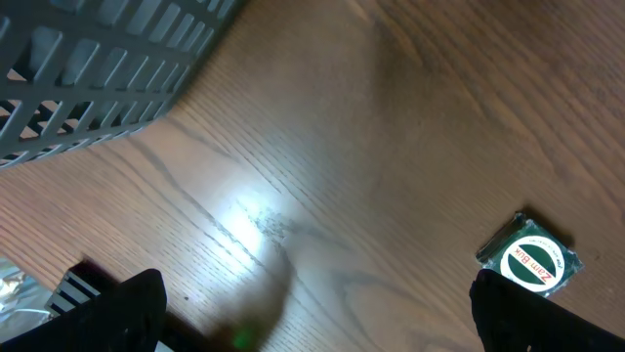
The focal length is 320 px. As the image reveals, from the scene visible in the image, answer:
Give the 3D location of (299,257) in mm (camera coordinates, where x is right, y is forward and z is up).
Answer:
(-16, 337, -85)

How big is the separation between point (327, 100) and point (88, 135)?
0.640ft

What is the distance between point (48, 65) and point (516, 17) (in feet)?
1.121

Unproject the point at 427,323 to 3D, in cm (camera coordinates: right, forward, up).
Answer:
(12.1, 33.7, -15.6)

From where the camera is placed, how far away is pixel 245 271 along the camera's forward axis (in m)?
0.345

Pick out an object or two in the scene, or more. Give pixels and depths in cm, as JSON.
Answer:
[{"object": "small square packet", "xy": [528, 256], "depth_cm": 28.9}, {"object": "basket", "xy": [98, 67], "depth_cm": 16.7}]

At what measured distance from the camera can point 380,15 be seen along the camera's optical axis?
0.289 m

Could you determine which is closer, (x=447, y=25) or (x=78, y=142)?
(x=78, y=142)

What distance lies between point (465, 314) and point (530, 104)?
220 millimetres

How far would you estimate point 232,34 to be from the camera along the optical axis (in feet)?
0.991

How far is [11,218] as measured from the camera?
35.8cm

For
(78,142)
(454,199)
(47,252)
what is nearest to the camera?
(78,142)

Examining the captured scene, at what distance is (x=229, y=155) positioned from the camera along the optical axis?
0.323 metres

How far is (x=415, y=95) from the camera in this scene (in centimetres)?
29.8

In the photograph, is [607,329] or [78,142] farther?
[607,329]

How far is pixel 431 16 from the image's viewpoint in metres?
0.285

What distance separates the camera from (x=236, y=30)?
0.988 ft

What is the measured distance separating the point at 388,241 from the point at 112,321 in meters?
0.280
